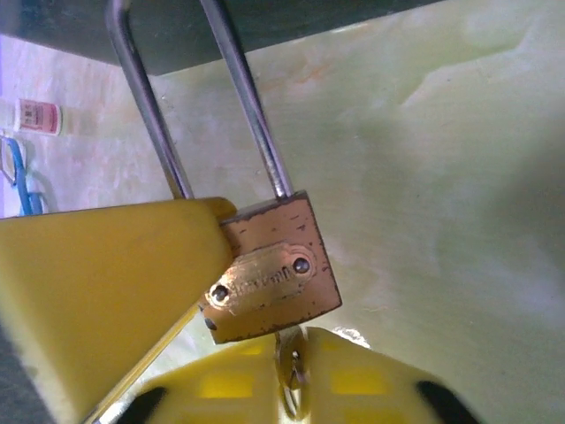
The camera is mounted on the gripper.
The camera's distance to the padlock @ (276, 273) comes out to 7.2 cm.
In this image, the depth of the key @ (289, 365) is roughly 8.5 cm.
Of the surface at (432, 305) and the surface at (148, 394), the shallower in depth is the surface at (148, 394).
The key @ (289, 365) and the surface at (148, 394) are 3.5 cm apart.
The segment joining the surface at (533, 57) and the padlock @ (276, 273) has a length of 6.9 cm.
The distance from the camera to the surface at (549, 366) is 6.9 cm.
